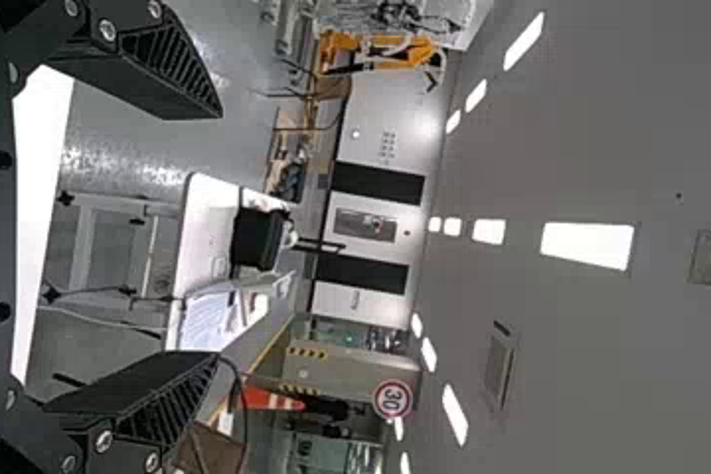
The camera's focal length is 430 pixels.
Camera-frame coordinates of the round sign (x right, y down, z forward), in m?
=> (0.215, 1.948, 5.149)
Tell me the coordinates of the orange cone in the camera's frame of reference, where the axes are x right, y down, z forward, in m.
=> (-1.258, 1.850, 4.765)
